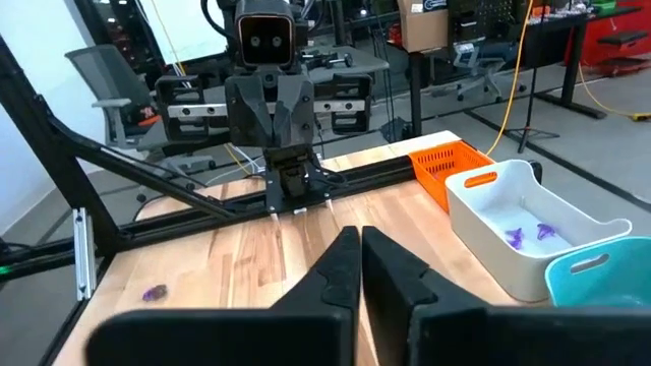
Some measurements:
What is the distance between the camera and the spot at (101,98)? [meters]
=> Around 2.30 m.
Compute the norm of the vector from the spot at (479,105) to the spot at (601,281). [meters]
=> approx 3.19 m
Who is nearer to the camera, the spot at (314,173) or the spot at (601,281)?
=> The spot at (601,281), by the look of it.
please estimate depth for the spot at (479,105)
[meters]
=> Its depth is about 3.21 m.
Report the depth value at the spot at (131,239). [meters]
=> Approximately 0.62 m.
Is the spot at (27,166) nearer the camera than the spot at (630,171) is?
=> No.
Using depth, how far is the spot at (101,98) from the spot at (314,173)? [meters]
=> ~2.34 m
